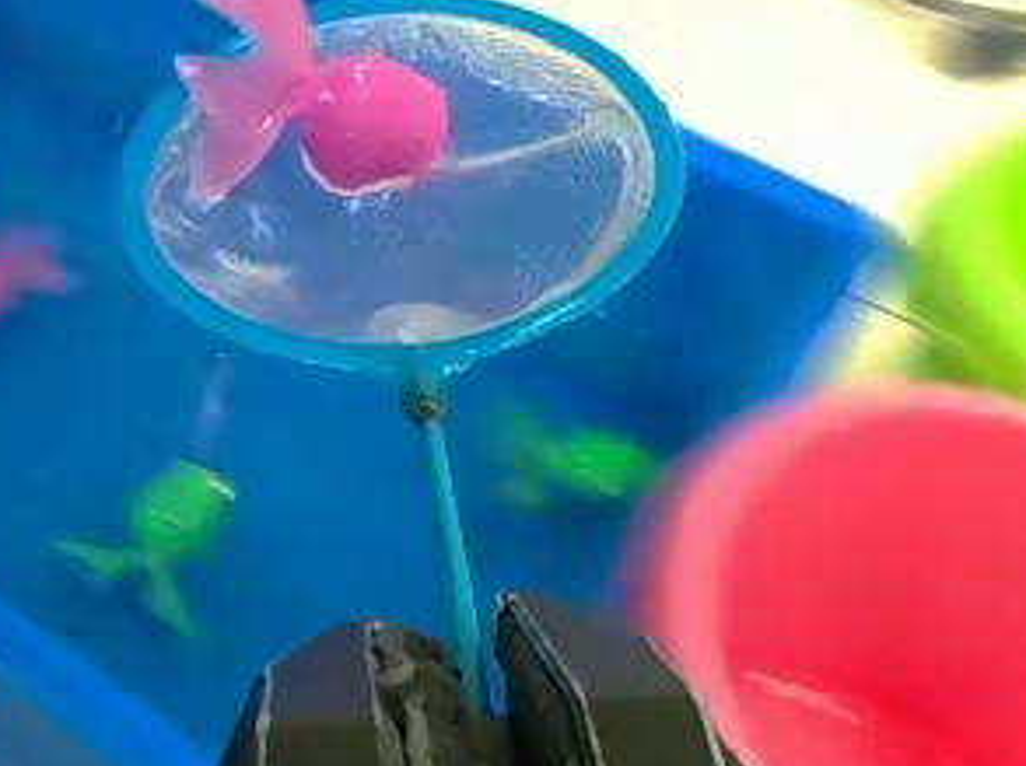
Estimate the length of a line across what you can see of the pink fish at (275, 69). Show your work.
True size: about 3.1 cm
Opposite edges: (184, 74), (401, 63)
Size in pixels = sqrt((401 - 184)^2 + (74 - 63)^2) = 217 px
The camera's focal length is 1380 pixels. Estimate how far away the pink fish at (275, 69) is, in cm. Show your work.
Depth = focal length * true size / size in pixels = 1380 * 3.1 / 217 = 19.7 cm
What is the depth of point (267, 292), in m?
0.172
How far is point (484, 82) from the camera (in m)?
0.185
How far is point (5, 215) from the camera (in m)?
0.337
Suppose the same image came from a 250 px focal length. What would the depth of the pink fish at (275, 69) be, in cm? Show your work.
Depth = focal length * true size / size in pixels = 250 * 3.1 / 217 = 3.6 cm
